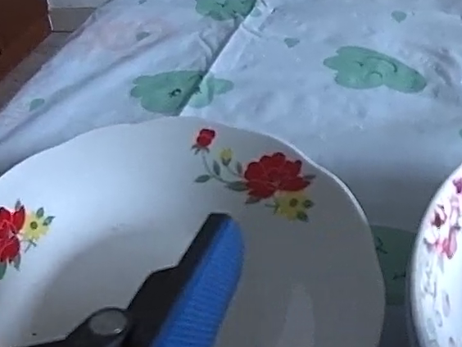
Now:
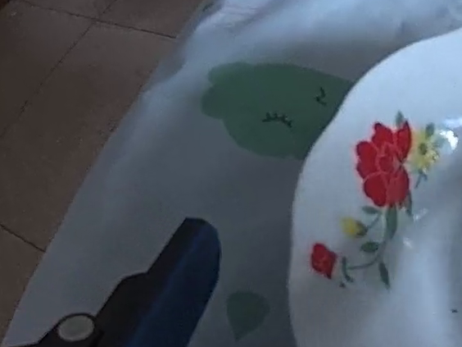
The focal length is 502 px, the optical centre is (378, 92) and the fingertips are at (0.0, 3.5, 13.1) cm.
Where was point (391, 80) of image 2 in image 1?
[16, 179]
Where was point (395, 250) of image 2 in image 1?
out of view
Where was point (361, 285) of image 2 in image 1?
out of view
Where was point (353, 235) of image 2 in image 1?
out of view
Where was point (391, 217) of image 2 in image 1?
[0, 268]
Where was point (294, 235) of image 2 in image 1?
out of view
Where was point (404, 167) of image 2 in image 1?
[16, 237]
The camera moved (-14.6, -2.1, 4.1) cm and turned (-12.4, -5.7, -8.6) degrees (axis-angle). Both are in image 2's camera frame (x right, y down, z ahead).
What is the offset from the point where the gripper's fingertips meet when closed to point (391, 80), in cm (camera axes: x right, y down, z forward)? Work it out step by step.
In image 1: (16, 179)
Lens distortion: too large to triangulate
Estimated depth ~ 15.3 cm
Right of the camera = (x - centre x) * depth / focal length = (391 - 378) * 15.3 / 502 = 0.4 cm
Down from the camera = (y - centre y) * depth / focal length = (80 - 92) * 15.3 / 502 = -0.4 cm
From the fingertips = (right, down, depth) - fingertips = (0.4, -0.4, 15.3) - (0.0, 3.5, 13.1) = (0.4, -3.9, 2.2) cm
Between the fingers? no
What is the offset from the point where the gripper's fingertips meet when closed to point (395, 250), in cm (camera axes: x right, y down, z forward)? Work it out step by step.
In image 1: out of view, so can't triangulate
Estimated depth ~ 13.0 cm
Right of the camera = (x - centre x) * depth / focal length = (395 - 378) * 13.0 / 502 = 0.4 cm
Down from the camera = (y - centre y) * depth / focal length = (250 - 92) * 13.0 / 502 = 4.1 cm
From the fingertips = (right, down, depth) - fingertips = (0.4, 4.1, 13.0) - (0.0, 3.5, 13.1) = (0.4, 0.6, -0.1) cm
Between the fingers? yes
